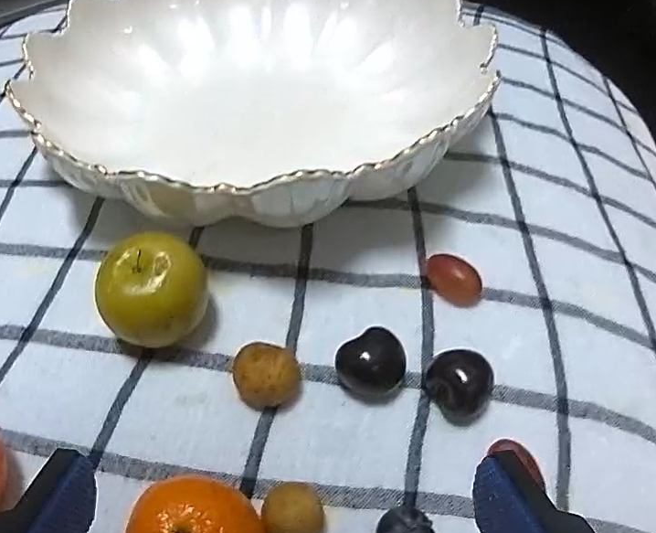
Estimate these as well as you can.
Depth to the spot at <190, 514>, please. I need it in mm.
156
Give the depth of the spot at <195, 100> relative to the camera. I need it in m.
0.35
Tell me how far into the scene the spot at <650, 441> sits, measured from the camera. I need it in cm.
21
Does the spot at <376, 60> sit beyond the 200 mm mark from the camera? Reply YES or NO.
YES
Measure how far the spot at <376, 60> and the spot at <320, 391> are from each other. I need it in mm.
250
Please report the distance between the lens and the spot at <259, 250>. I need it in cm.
28
